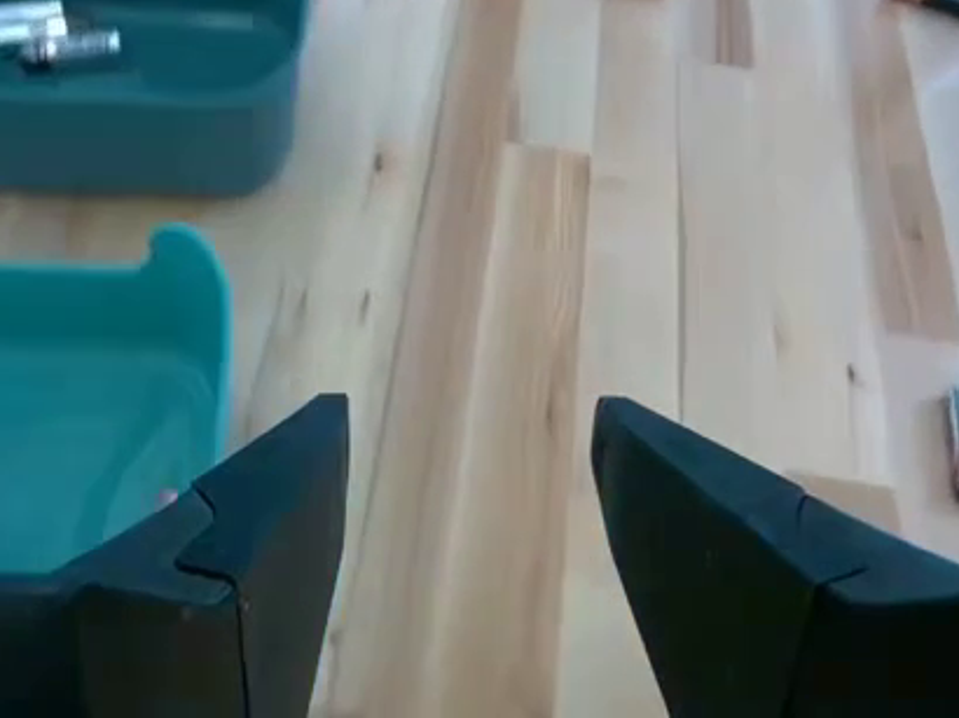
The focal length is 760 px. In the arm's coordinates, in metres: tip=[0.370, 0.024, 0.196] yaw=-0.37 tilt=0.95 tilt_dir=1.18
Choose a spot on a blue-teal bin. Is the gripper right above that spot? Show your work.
Blue-teal bin: at (171, 122)
Spot straight below the gripper: (420, 657)
Error right in the image ≈ -0.097 m
Error up in the image ≈ 0.170 m
Image right, in the arm's axes = (cos(yaw), sin(yaw)) = (cos(-0.37), sin(-0.37)) = (0.932, -0.362)
Image up, in the arm's axes = (-sin(yaw), cos(yaw)) = (0.362, 0.932)
Move = error right × image right + error up × image up = -0.097 × (0.932, -0.362) + 0.170 × (0.362, 0.932) = (-0.029, 0.194) m
Goal = tip + move = (0.370, 0.024) + (-0.029, 0.194) = (0.341, 0.218) m
Distance to move = √((-0.029)² + 0.194²) = 0.196 m
Lined up (within 0.02 m)? 0.196 ≥ 0.02, so no
